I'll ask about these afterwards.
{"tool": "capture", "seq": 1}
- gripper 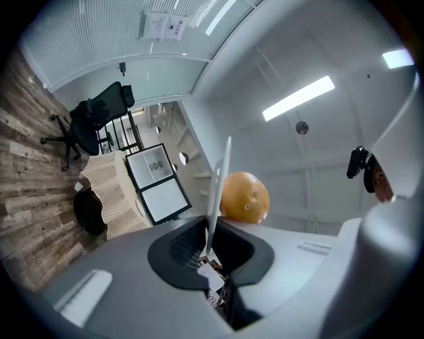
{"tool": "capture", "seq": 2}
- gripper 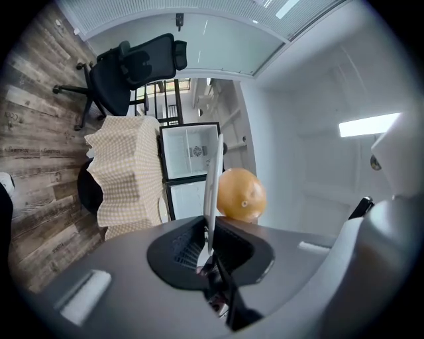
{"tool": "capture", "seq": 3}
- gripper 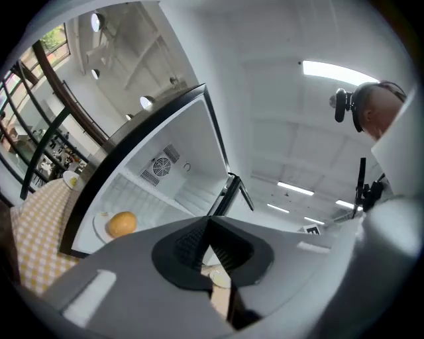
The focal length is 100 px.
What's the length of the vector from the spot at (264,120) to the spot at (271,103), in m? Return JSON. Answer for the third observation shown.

{"answer_m": 0.47}

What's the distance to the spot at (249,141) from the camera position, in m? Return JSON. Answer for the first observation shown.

{"answer_m": 2.90}

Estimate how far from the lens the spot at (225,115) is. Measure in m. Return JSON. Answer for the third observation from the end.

{"answer_m": 2.65}

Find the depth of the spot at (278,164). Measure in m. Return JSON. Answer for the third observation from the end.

{"answer_m": 2.36}

